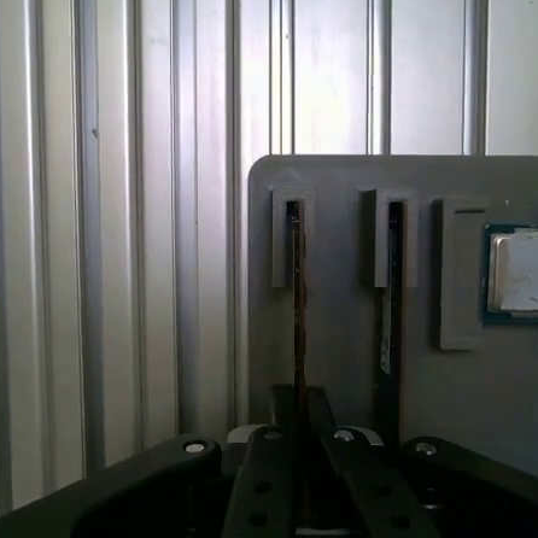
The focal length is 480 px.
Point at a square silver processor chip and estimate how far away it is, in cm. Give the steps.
Location: (532, 261)
Endpoints: (529, 315), (533, 228)
Span in pixels = √((533 - 529)² + (315 - 228)²) = 87 px
Actual span ≈ 3.3 cm
Distance = focal length × actual span / span in pixels = 480 × 3.3 / 87 = 18.2 cm
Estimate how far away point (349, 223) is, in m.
0.188
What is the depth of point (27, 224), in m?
0.194
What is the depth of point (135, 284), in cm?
19.6
